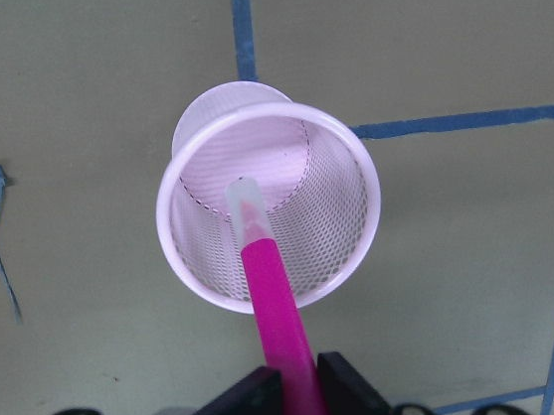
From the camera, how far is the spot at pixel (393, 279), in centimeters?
32.9

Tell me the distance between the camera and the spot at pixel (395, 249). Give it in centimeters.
31.9

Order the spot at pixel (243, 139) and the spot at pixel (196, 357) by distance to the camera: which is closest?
spot at pixel (243, 139)

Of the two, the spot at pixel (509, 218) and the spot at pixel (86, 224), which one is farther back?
spot at pixel (509, 218)

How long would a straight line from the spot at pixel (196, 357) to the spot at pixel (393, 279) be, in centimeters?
14.9

